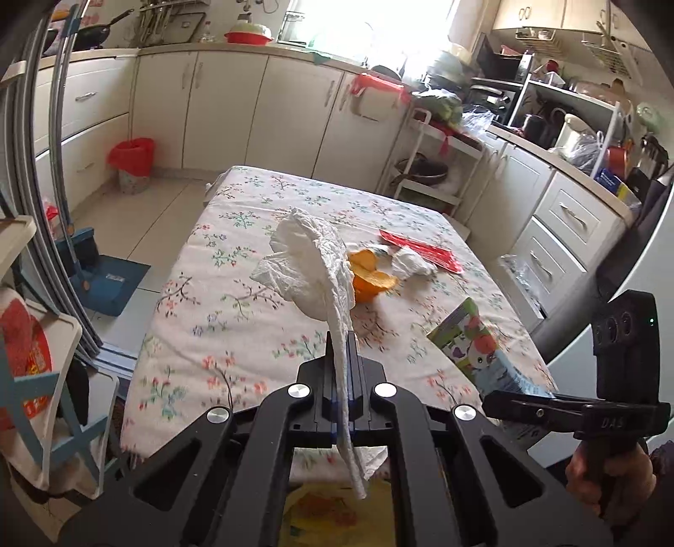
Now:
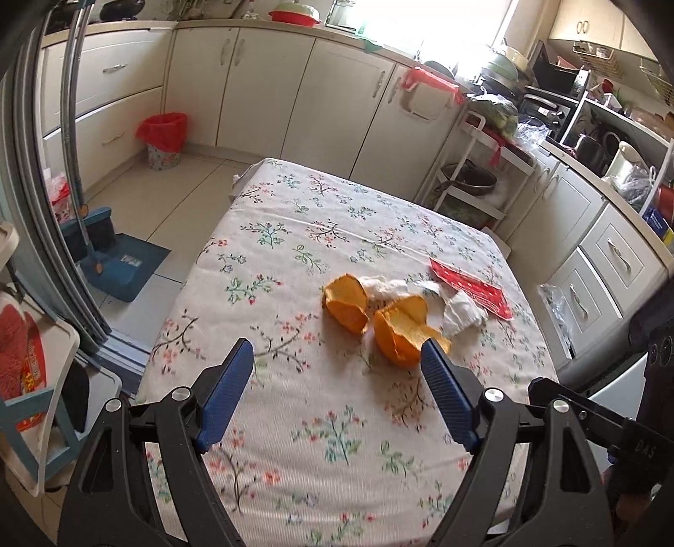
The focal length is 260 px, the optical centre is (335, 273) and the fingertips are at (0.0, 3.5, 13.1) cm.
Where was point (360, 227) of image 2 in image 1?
[317, 211]
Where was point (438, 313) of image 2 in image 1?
[388, 265]
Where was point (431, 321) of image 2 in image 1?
[382, 269]
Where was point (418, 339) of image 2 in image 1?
[371, 281]
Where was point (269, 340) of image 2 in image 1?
[249, 288]
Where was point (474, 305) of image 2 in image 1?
[420, 258]
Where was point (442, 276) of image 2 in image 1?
[391, 240]
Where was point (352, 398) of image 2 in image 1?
[320, 326]
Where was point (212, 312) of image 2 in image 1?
[203, 273]
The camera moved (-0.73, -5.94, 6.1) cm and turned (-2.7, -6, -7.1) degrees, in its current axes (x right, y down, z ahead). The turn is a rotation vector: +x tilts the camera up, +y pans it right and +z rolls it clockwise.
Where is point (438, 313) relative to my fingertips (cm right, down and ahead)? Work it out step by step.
Same point in image 1: (388, 265)
Lens distortion: small
Corrected for the turn = (388, 265) rotated by (2.7, 6, 7.1) degrees = (419, 261)
Disparity in y = 261 - 313 = -52 px
Pixels from centre = 261 - 273 = -12 px
Depth = (focal length * move down - pixels from centre * move ahead) / disparity = (260 * (-5.94) - (-12) * 6.1) / (-52) = (-1544.4 - (-73.2)) / (-52) = -1471.2 / (-52) = 28.3 cm
Right of the camera: about 12.0 cm
Down from the camera: about 4.7 cm
Offset = (right, down, depth) - fingertips = (12.0, 4.7, 28.3) - (0.0, 3.5, 13.1) = (12.0, 1.2, 15.2) cm
Would the fingertips close on that exact spot? no
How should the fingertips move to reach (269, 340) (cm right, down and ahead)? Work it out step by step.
Same point in image 1: (249, 288)
Lens distortion: small
Corrected for the turn = (249, 288) rotated by (2.7, 6, 7.1) degrees = (278, 267)
Disparity in y = 267 - 340 = -73 px
Pixels from centre = 267 - 273 = -6 px
Depth = (focal length * move down - pixels from centre * move ahead) / disparity = (260 * (-5.94) - (-6) * 6.1) / (-73) = (-1544.4 - (-36.6)) / (-73) = -1507.8 / (-73) = 20.7 cm
Right of the camera: about -5.6 cm
Down from the camera: about 5.7 cm
Offset = (right, down, depth) - fingertips = (-5.6, 5.7, 20.7) - (0.0, 3.5, 13.1) = (-5.6, 2.2, 7.6) cm
Would the fingertips close on that exact spot? no
